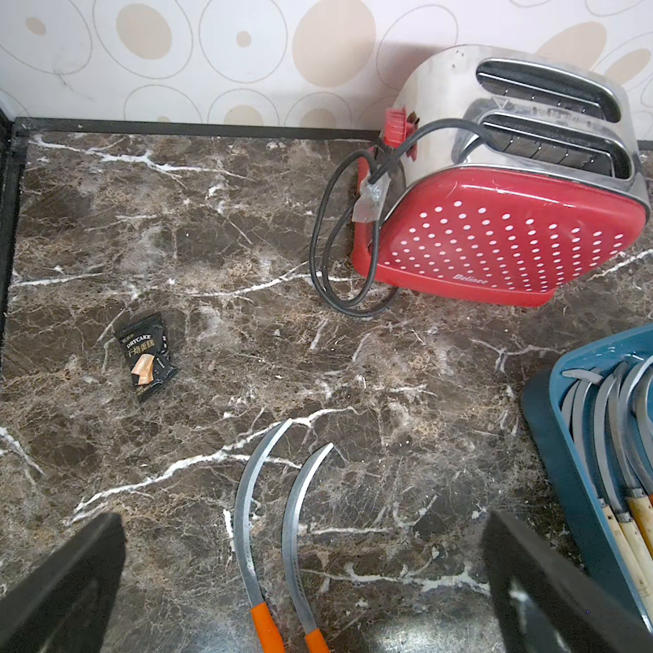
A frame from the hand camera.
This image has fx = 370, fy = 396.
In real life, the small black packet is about 3.0 inches long.
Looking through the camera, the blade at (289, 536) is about 15.0 inches away.
